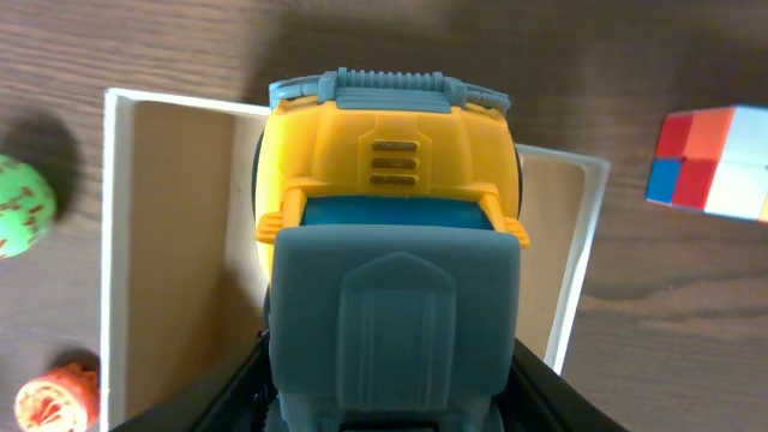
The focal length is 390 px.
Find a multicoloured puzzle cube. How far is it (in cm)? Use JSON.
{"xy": [711, 162], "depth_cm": 18.1}
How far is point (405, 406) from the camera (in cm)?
6.7
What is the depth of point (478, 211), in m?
0.076
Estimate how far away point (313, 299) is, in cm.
6.2
